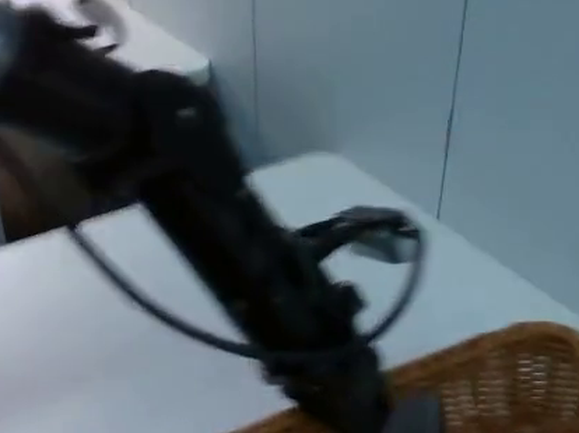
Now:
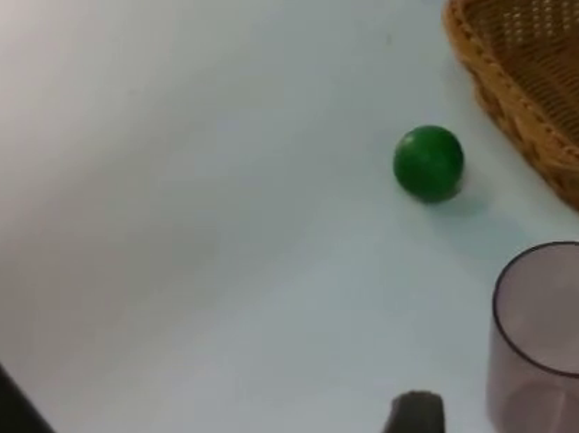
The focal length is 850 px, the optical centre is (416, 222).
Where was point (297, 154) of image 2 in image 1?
out of view
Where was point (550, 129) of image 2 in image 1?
out of view
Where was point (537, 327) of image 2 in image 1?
out of view
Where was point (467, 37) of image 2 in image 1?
out of view
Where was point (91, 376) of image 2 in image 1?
out of view
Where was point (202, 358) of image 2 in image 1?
out of view
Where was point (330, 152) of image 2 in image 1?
out of view
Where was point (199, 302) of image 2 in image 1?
out of view
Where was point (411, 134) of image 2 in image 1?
out of view
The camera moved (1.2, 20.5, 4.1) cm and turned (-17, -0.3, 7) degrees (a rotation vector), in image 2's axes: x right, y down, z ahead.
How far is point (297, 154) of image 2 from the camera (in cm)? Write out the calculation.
Match in image 1: out of view, so can't triangulate
Estimated depth: about 55.4 cm
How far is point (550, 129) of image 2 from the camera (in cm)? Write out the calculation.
Match in image 1: out of view, so can't triangulate
Estimated depth: about 47.8 cm
